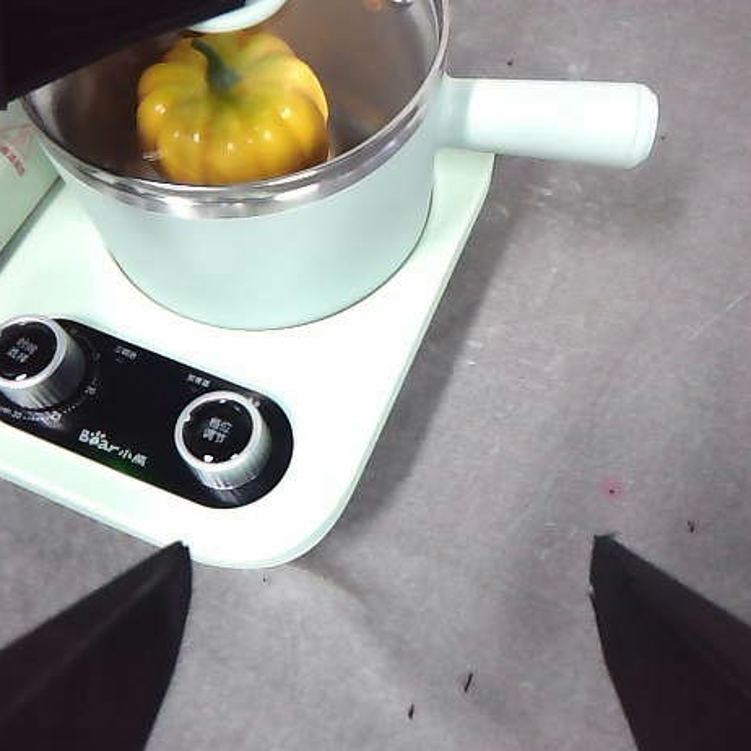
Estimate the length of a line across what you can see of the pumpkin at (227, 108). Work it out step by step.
Real size ≈ 8.0 cm
Endpoints: (137, 120), (326, 96)
Size in the image = √((326 - 137)² + (120 - 96)²) = 191 px
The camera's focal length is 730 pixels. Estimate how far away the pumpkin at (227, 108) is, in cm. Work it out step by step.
Distance = focal length × real size / size in the image = 730 × 8.0 / 191 = 30.6 cm
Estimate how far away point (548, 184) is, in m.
0.42
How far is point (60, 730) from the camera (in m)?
0.08
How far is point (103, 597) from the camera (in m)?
0.10
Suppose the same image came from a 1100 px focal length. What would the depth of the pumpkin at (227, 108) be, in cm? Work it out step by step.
Distance = focal length × real size / size in the image = 1100 × 8.0 / 191 = 46.1 cm
